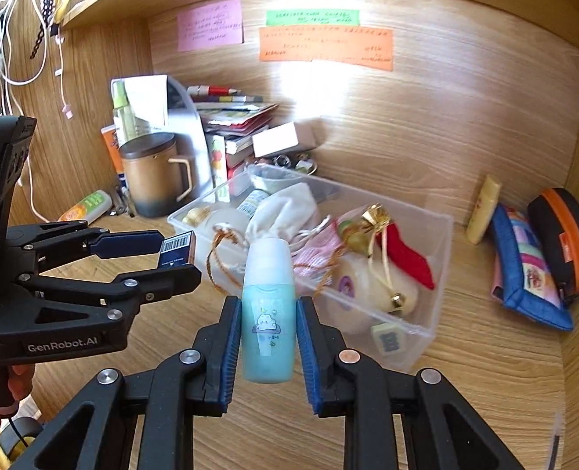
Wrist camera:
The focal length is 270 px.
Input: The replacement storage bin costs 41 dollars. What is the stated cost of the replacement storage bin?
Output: The stated cost of the replacement storage bin is 41 dollars.
Input: Estimate the depth separation of the point at (356, 323) relative to the point at (232, 346). Give it in inches.
Output: 3.7
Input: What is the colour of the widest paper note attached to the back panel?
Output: The widest paper note is orange.
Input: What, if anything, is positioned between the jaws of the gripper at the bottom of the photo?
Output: A bottle with a pale cap is between the jaws of the gripper.
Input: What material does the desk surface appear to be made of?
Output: The desk surface appears to be made of wood.
Input: how far away is the teal bottle at (269, 311) from the camera in this shot
Give it in inches.
Output: 4.5
Input: Report the point-to-point distance between the teal bottle at (269, 311) and the point at (338, 352). Give it in inches.
Output: 1.6
